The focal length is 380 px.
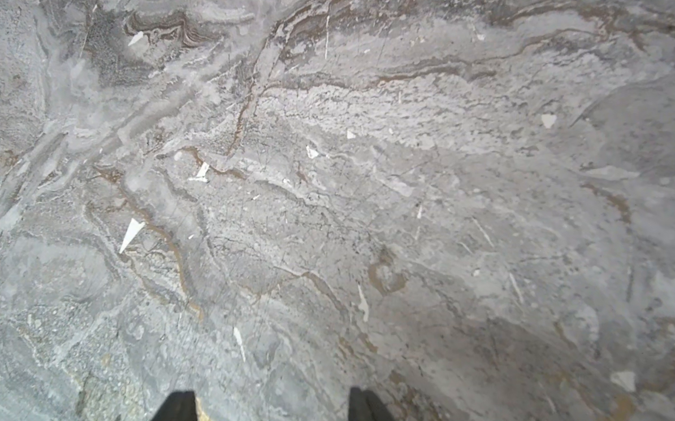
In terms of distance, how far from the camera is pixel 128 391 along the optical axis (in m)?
0.16

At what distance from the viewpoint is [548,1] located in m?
0.18

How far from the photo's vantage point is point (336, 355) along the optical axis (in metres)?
0.15

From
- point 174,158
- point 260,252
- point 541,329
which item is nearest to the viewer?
point 541,329

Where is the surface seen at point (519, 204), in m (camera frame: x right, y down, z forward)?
(0.067, -0.003, 0.157)

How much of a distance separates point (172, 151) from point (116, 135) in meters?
0.05

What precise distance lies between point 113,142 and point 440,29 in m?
0.19

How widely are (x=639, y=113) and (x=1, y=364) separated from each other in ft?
1.03

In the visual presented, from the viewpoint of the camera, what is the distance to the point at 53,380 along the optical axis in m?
0.17

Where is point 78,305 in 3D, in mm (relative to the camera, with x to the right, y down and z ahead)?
(-138, 48, 184)

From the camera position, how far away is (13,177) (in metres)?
0.23

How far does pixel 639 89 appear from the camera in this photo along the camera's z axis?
0.16 metres

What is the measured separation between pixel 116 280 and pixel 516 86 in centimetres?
20.6

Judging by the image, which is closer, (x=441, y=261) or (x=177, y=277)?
(x=441, y=261)

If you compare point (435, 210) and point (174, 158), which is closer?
point (435, 210)

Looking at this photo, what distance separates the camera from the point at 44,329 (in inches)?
7.21

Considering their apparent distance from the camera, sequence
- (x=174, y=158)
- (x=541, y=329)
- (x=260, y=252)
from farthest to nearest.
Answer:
(x=174, y=158), (x=260, y=252), (x=541, y=329)

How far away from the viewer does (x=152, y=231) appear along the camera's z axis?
0.19 m

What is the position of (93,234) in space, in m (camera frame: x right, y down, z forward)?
(-0.138, 0.013, 0.195)

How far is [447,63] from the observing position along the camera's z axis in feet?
0.59

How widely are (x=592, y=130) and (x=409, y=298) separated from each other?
0.09 meters

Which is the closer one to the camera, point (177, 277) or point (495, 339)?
point (495, 339)

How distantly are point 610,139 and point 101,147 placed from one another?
0.25 metres
